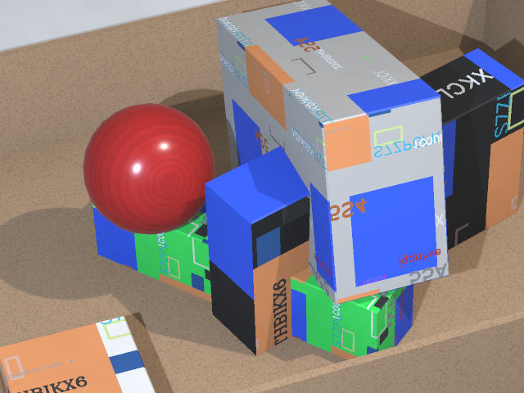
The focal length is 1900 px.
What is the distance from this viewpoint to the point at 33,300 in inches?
40.25

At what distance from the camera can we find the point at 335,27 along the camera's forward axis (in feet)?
3.298

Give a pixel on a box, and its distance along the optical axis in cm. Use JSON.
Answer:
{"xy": [341, 142], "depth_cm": 90.6}

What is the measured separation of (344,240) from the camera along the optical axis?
92.9 cm

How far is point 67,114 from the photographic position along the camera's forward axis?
1.110 meters

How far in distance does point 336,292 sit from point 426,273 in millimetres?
49

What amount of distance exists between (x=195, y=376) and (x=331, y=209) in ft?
0.406

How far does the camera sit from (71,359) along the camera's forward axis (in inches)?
37.36

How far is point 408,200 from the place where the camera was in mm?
933

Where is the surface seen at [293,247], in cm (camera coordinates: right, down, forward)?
(1.6, 2.6, 95.6)

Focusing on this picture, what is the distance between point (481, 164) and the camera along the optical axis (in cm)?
101.9

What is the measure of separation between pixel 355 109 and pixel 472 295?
15.8cm

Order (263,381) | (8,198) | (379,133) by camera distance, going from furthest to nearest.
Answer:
(8,198)
(263,381)
(379,133)

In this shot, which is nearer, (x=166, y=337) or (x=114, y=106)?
(x=166, y=337)

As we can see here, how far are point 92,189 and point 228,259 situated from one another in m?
0.078

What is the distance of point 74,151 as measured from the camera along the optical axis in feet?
3.666

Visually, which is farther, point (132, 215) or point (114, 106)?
point (114, 106)

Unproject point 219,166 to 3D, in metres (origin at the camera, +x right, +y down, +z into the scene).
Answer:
(-0.024, -0.017, 1.103)
